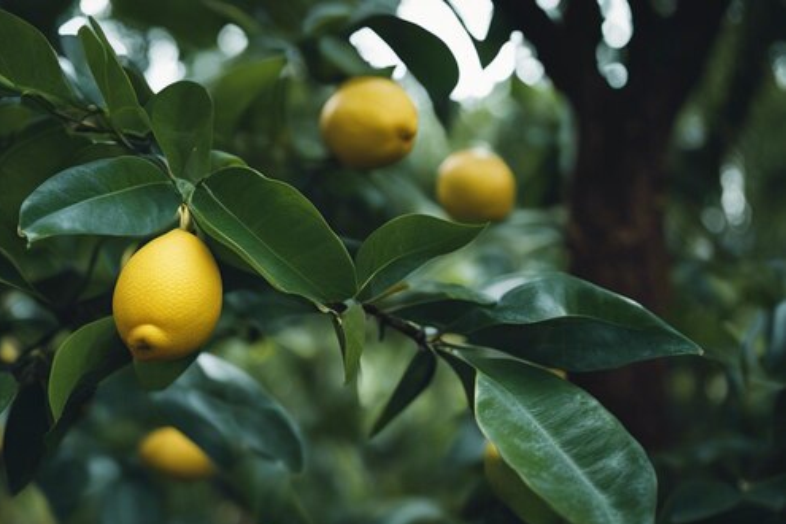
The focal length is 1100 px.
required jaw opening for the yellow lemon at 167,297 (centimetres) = 5.6
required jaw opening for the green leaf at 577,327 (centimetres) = 5.1
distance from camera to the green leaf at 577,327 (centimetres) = 62.0
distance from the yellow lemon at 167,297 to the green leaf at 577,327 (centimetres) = 23.3
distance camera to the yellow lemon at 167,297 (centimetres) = 56.5
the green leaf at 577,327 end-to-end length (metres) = 0.139
